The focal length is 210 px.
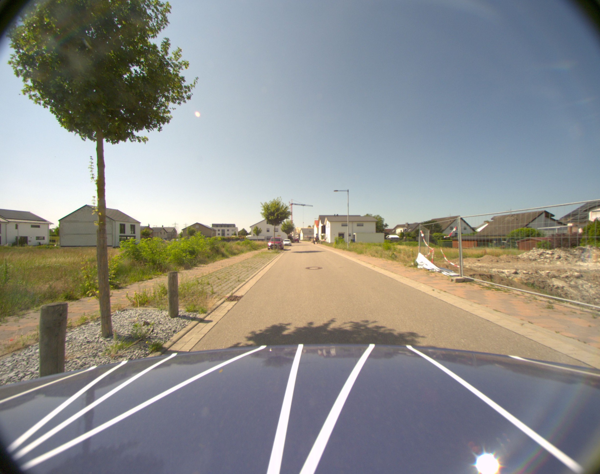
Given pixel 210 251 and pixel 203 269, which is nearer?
pixel 203 269

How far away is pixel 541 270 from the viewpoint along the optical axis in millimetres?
9806

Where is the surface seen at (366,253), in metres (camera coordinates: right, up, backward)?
(5.45, -1.20, -17.56)

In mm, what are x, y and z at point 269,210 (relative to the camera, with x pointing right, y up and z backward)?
(-3399, 3133, -22463)

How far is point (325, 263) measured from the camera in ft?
43.1

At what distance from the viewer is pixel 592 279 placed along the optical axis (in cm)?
855

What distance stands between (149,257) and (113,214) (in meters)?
56.5

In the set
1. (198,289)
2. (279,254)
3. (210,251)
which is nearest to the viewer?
(198,289)

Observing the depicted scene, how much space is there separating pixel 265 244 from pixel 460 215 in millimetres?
79151

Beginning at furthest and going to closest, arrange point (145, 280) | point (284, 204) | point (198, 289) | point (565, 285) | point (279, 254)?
point (284, 204)
point (279, 254)
point (565, 285)
point (145, 280)
point (198, 289)

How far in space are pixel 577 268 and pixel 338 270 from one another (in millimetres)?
11764

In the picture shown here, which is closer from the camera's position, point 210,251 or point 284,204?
point 210,251

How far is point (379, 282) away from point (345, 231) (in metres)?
48.1

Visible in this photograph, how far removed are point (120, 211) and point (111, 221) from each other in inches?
349

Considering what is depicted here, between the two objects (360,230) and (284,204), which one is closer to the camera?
(284,204)

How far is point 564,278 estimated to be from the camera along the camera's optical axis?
28.4 feet

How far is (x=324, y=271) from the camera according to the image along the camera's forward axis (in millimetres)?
10324

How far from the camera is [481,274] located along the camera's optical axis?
8.34 m

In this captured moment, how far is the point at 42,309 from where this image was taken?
15.4 ft

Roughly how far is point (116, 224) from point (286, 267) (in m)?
55.9

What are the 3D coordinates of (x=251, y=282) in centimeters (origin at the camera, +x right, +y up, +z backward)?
(-191, -166, -814)

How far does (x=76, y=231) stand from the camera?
48019 millimetres

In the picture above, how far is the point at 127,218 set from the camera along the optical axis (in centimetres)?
5359
